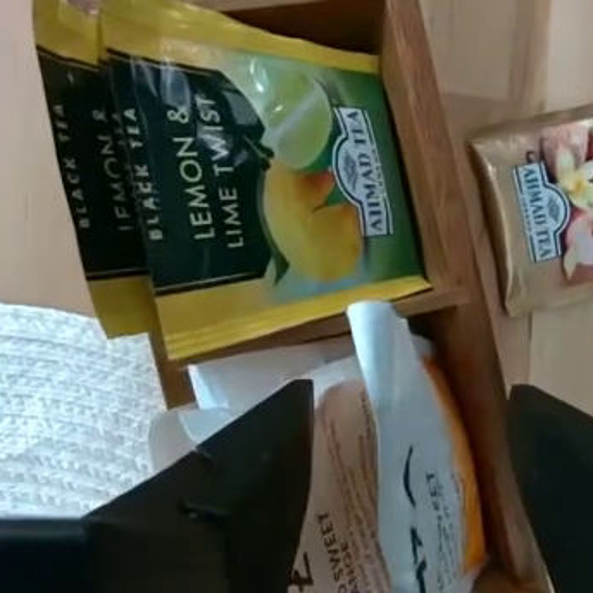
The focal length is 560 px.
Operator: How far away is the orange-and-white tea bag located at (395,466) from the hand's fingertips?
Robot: 14 mm.
